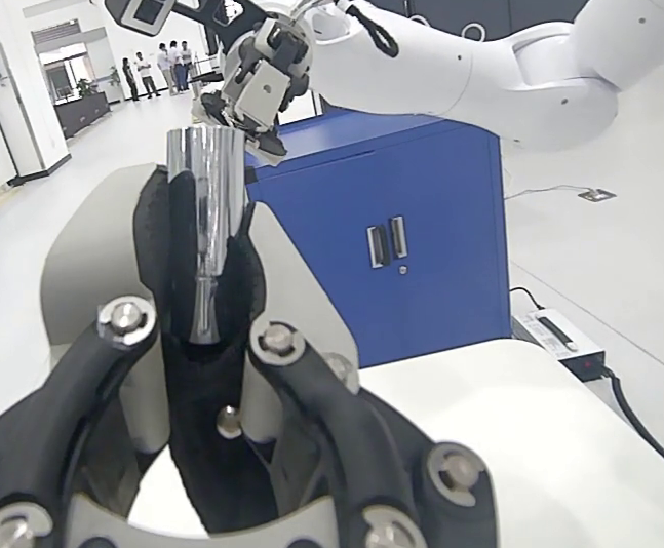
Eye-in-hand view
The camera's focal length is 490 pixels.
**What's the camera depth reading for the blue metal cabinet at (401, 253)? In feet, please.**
The range from the camera to the blue metal cabinet at (401, 253) is 4.3 ft.

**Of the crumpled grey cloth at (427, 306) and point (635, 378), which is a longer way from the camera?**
I can't find the crumpled grey cloth in this picture.

